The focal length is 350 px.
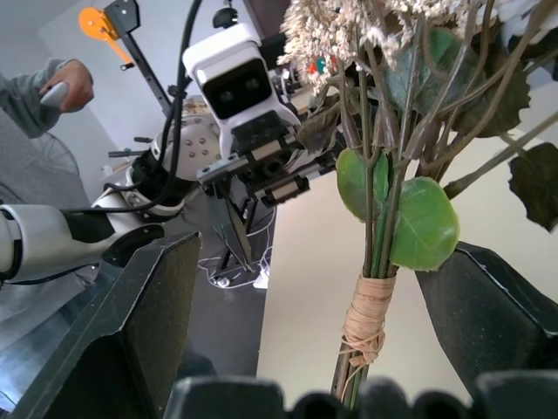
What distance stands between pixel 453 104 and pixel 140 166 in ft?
0.98

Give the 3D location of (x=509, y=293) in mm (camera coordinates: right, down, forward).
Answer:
(44, 16, 65)

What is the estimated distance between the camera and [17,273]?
0.28 meters

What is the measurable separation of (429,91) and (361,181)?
1.11 inches

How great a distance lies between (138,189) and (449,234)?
12.32 inches

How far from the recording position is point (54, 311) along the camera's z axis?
622 mm

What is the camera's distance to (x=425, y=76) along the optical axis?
8.5 cm

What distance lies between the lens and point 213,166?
0.739ft

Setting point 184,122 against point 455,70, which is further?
point 184,122

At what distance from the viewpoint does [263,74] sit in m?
0.21

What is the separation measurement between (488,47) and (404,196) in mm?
42

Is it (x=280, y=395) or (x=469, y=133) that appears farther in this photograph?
(x=469, y=133)

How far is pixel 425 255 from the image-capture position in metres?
0.08

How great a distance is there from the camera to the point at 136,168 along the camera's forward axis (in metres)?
0.33

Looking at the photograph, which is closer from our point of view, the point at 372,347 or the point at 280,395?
the point at 280,395

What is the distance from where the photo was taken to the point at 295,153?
23.1cm

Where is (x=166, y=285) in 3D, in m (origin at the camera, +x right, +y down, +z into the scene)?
(-0.023, 0.017, 0.075)

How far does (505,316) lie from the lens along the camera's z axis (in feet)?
0.21

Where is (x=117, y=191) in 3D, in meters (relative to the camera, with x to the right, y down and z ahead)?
(-0.156, -0.017, 0.342)

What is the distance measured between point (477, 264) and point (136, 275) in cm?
7.2

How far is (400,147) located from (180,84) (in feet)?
0.63

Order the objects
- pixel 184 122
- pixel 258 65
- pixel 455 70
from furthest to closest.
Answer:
1. pixel 184 122
2. pixel 258 65
3. pixel 455 70

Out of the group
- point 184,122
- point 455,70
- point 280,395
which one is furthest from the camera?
point 184,122
